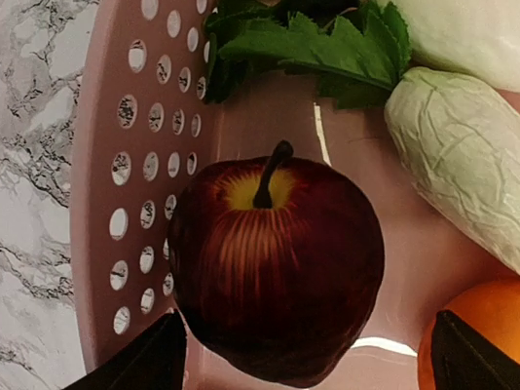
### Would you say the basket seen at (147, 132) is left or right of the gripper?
Left.

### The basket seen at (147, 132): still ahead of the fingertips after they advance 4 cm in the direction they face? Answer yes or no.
No.

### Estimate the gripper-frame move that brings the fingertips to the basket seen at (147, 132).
4.6 cm to the left, 5.9 cm up, 2.0 cm forward.

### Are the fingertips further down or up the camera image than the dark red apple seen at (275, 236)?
Down.

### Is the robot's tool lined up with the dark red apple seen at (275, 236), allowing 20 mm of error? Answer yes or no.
No.

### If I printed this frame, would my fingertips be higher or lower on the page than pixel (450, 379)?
Higher.

